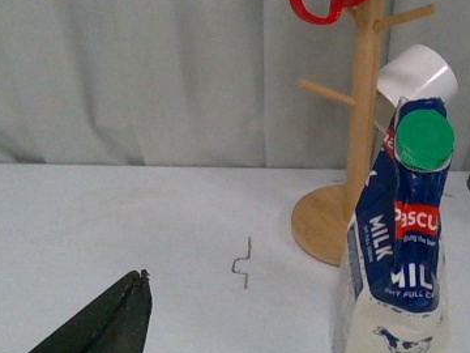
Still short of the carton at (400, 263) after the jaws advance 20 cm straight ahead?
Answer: no
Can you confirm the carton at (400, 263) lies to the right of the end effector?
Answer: yes
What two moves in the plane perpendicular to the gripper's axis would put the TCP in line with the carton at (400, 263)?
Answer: 4.2 cm right and 11.5 cm down
